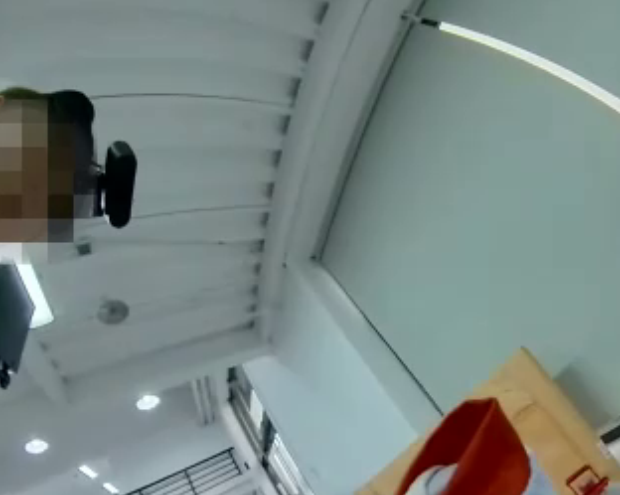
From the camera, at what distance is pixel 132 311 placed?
2.404 metres

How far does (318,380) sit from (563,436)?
76.02 inches

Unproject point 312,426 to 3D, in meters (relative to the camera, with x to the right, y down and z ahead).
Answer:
(-0.047, 1.687, 2.568)

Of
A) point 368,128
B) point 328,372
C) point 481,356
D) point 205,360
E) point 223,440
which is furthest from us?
point 223,440

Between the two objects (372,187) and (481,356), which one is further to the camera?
(372,187)

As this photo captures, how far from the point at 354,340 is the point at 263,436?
4.386 m

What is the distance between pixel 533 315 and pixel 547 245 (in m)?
0.322

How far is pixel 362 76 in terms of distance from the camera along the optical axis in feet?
6.125

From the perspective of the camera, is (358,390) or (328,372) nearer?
(358,390)

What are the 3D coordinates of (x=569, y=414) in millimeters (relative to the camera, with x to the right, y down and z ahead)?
(918, 547, 684)

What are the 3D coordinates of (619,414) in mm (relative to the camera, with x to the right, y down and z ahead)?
(1247, 594, 661)

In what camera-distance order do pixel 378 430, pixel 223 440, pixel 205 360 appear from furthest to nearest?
pixel 223 440
pixel 205 360
pixel 378 430

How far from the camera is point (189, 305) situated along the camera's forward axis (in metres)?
2.690

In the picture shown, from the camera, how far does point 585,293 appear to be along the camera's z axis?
2.872 ft

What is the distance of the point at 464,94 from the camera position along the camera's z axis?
1387mm

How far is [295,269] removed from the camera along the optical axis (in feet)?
8.208

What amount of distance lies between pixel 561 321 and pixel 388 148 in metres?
1.379

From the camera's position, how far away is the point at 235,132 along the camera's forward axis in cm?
207.6

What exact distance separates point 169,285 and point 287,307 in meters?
0.990

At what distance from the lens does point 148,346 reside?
105.52 inches

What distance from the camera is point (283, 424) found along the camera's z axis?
10.689 ft

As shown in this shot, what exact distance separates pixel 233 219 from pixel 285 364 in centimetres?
147.4

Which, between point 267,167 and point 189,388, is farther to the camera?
point 189,388
